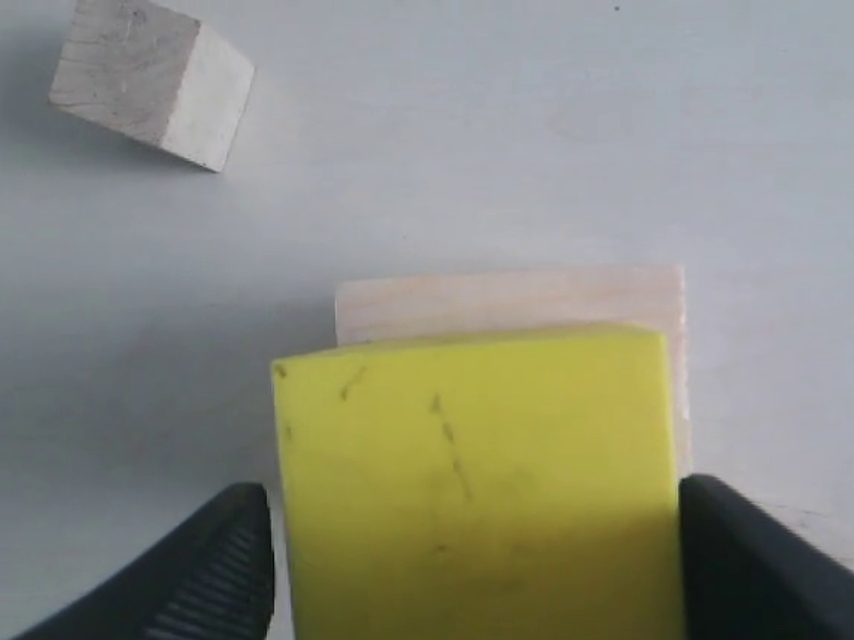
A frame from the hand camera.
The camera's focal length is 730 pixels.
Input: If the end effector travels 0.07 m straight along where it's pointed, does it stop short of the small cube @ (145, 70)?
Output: Yes.
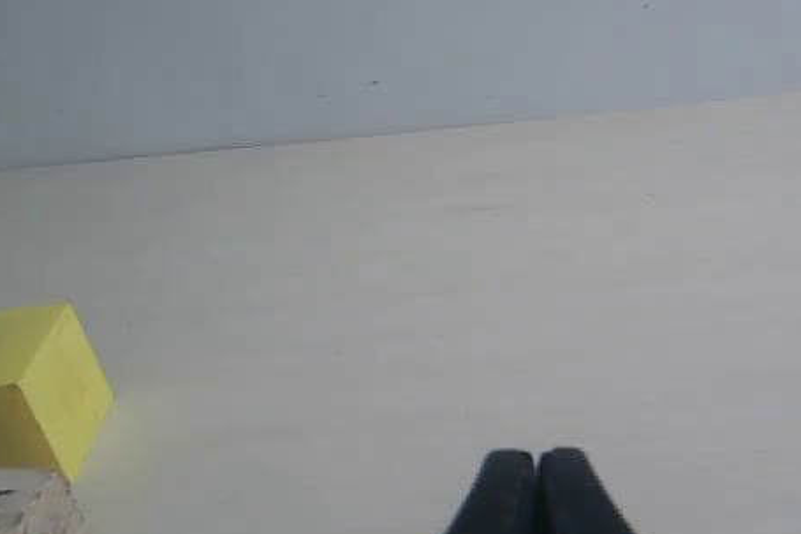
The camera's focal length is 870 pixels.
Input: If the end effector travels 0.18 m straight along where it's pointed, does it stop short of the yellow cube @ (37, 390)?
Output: Yes.
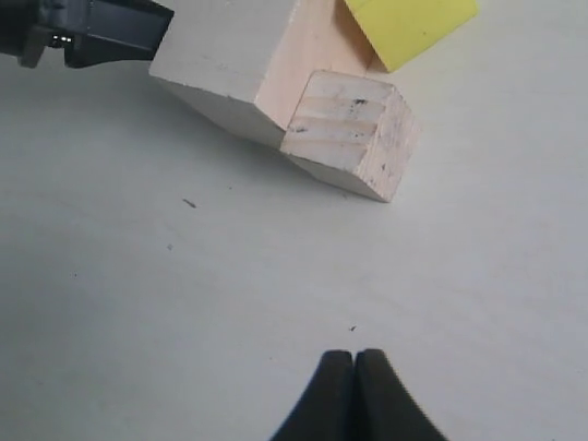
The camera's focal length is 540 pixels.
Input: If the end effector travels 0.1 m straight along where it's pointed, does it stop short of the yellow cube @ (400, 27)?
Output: Yes.
